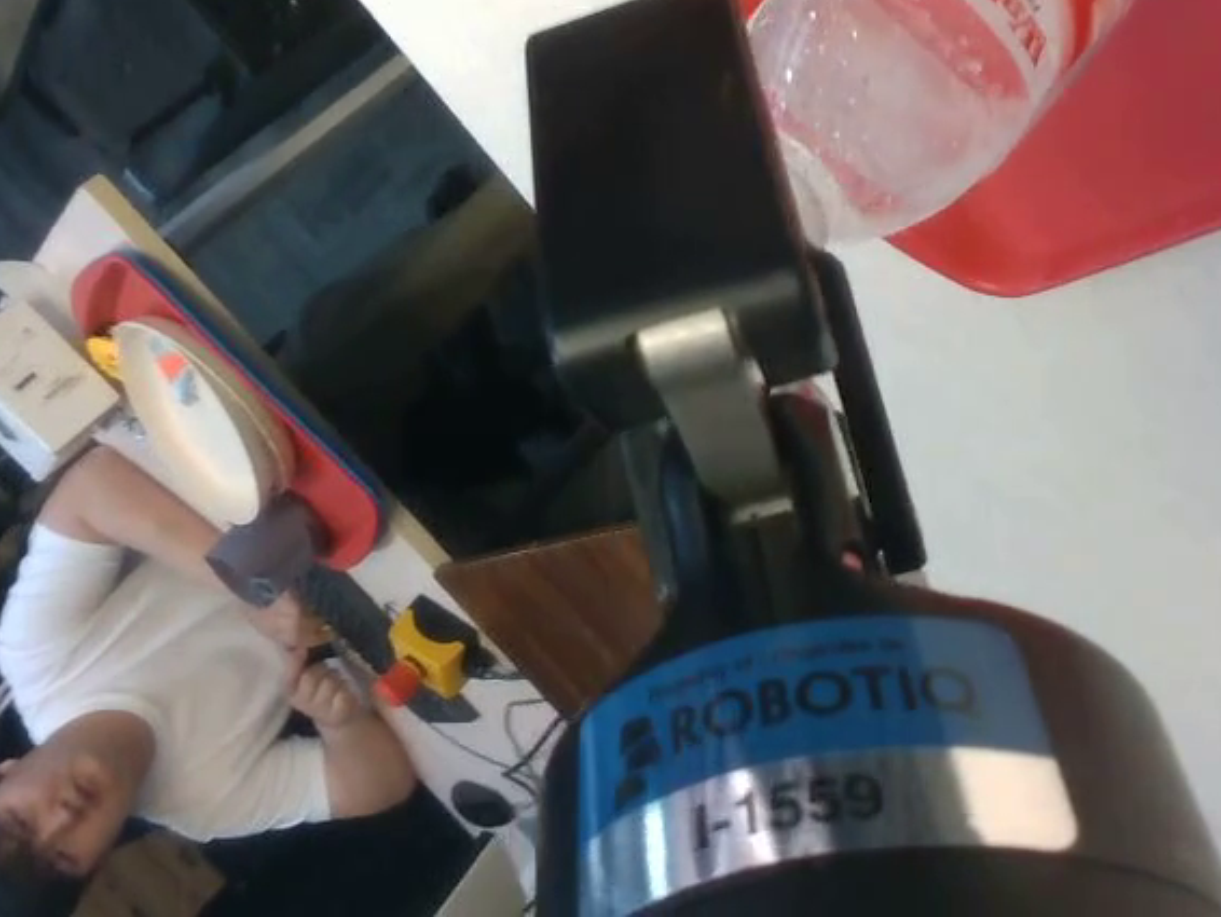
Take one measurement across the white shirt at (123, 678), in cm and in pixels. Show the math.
Real span ≈ 47.6 cm
Endpoints: (1, 626), (323, 765)
Span in the image = sqrt((323 - 1)^2 + (765 - 626)^2) = 351 px
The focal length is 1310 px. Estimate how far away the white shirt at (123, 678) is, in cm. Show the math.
Depth = focal length * real span / span in the image = 1310 * 47.6 / 351 = 177.7 cm
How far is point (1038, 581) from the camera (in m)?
0.65
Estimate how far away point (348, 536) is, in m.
1.35
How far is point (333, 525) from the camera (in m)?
1.35
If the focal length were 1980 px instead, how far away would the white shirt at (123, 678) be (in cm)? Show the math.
Depth = focal length * real span / span in the image = 1980 * 47.6 / 351 = 268.5 cm
